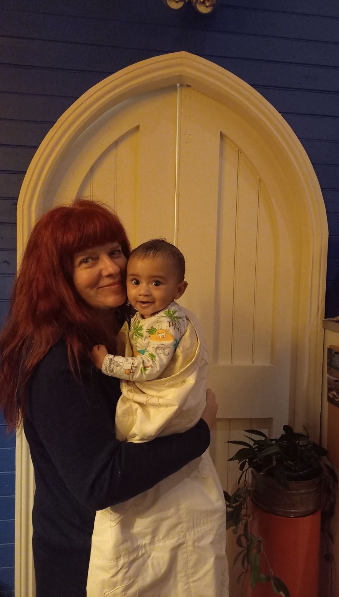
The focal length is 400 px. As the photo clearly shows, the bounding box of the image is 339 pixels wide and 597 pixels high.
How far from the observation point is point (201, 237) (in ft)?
5.70

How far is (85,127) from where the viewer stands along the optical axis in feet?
5.32

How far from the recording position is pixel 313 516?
1.52 metres

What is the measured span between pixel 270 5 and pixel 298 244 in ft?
3.18

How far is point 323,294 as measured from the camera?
5.62ft

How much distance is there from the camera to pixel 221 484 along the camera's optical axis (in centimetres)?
186

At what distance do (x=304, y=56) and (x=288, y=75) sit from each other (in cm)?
10

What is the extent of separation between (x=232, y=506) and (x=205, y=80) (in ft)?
5.53

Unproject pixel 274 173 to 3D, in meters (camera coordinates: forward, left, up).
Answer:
(1.77, -0.46, 0.55)

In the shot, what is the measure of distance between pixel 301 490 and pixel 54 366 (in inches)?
44.0

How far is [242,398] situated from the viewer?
1.81 m

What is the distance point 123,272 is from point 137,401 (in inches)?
13.5

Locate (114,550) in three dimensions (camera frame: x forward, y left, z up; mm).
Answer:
(941, 128, -592)

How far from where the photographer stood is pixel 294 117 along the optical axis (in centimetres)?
167

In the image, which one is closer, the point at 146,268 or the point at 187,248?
the point at 146,268

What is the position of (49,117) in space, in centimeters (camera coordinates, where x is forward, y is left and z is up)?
(158, 47, 71)

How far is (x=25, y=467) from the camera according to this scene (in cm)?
165

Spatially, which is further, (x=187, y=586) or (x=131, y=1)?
(x=131, y=1)

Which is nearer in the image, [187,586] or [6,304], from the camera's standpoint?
[187,586]

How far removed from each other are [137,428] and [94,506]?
0.19 metres

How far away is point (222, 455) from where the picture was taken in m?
1.85
